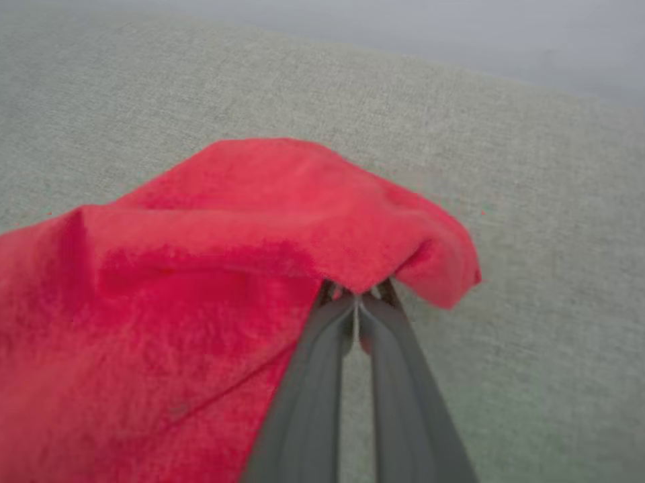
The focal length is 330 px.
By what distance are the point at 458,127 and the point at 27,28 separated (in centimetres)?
30.4

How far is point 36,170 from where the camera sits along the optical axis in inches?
6.67

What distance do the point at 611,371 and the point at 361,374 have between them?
9.1 centimetres

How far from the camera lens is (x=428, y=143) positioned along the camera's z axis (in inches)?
6.15

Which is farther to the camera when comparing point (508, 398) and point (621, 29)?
point (621, 29)

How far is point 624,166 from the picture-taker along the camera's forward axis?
5.63 inches

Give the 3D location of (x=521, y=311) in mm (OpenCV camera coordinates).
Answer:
(76, 27, 119)

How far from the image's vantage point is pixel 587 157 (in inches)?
5.76

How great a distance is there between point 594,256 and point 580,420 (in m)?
0.065

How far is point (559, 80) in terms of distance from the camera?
11.89 inches

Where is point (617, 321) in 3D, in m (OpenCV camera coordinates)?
(0.113, 0.031, 0.114)

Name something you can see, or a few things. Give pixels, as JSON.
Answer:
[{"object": "garment", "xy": [272, 221]}]

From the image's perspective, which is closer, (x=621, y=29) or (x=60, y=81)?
(x=60, y=81)

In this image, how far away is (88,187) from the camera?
0.162 m

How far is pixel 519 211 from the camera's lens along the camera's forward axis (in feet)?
0.447

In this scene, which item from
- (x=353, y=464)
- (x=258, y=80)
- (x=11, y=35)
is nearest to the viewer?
(x=353, y=464)

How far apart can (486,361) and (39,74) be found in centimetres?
28.9

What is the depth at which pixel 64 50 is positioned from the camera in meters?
0.215
